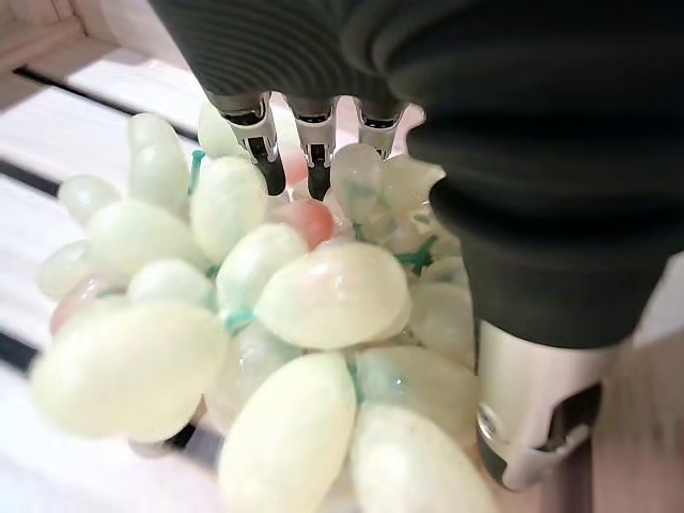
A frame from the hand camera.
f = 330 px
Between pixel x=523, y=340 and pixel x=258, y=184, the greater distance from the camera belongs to pixel x=258, y=184.
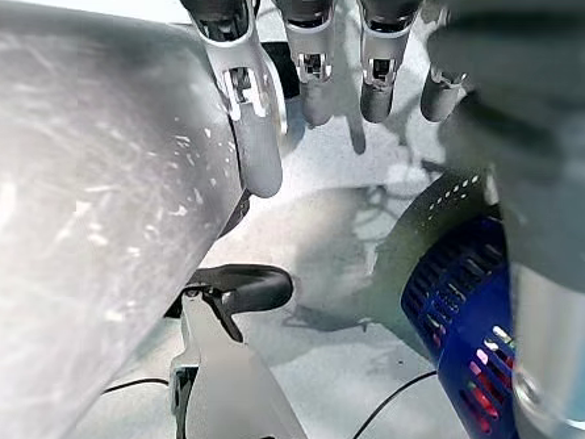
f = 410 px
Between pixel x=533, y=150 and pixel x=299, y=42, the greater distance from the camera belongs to pixel x=299, y=42.
